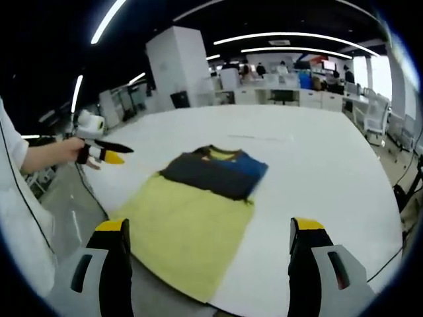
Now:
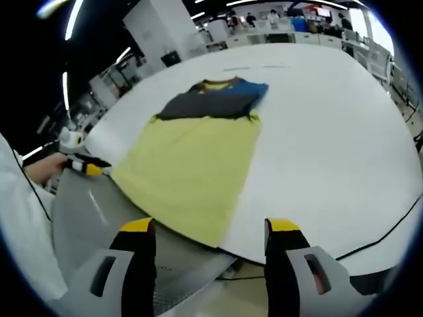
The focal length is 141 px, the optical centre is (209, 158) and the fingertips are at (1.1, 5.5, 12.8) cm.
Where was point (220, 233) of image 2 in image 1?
[209, 292]
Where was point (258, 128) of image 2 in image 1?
[251, 212]
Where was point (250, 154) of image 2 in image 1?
[241, 237]
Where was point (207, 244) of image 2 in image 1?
[197, 299]
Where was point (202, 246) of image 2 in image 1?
[192, 301]
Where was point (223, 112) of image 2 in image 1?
[224, 191]
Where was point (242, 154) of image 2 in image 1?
[234, 236]
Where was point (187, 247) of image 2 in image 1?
[178, 302]
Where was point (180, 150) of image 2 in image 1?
[180, 219]
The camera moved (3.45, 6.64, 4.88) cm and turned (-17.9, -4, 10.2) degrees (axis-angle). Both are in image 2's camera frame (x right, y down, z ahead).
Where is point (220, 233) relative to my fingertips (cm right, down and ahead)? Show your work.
Match in image 1: (209, 292)
Lens distortion: too large to triangulate
Estimated depth ≈ 15.9 cm
Right of the camera ≈ 1.4 cm
Down from the camera ≈ 9.4 cm
From the fingertips = (right, down, depth) - fingertips = (1.4, 9.4, 15.9) - (1.1, 5.5, 12.8) = (0.3, 3.9, 3.1) cm
If I closed now, would that point be between the fingertips? no
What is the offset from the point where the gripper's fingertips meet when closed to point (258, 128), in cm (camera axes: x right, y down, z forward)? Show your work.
Match in image 1: (251, 212)
Lens distortion: too large to triangulate
Estimated depth ≈ 24.2 cm
Right of the camera ≈ 8.9 cm
Down from the camera ≈ -5.6 cm
From the fingertips = (right, down, depth) - fingertips = (8.9, -5.6, 24.2) - (1.1, 5.5, 12.8) = (7.8, -11.1, 11.4) cm
If I closed now, would that point be between the fingertips? no
